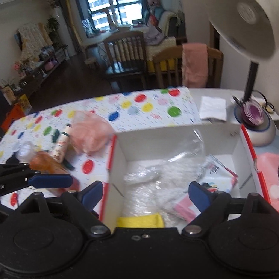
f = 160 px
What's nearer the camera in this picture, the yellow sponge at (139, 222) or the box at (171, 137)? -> The yellow sponge
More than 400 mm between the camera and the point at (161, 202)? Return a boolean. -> False
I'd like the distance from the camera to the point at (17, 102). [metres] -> Roughly 2.073 m
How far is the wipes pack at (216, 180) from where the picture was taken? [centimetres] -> Roughly 25.4 cm
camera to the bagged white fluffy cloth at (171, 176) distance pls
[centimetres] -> Roughly 30.1 cm
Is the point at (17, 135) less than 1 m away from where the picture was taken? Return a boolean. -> True
